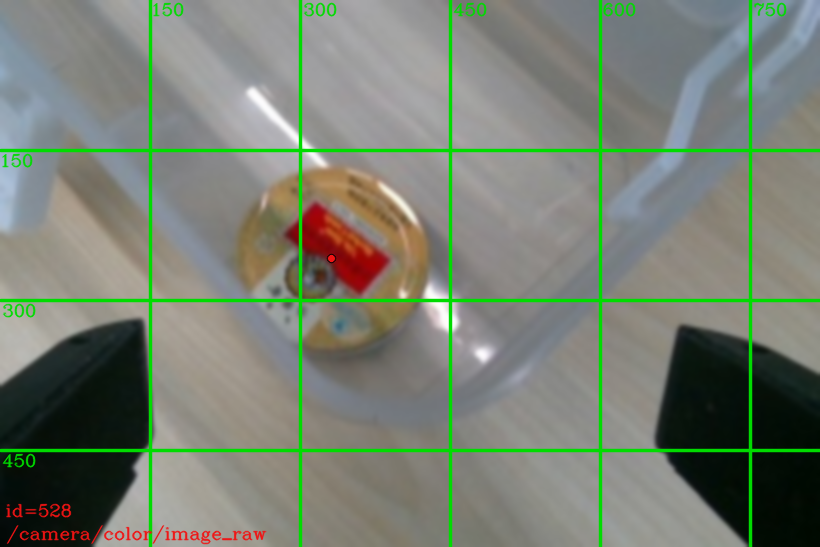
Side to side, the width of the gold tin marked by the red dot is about seven centimetres.
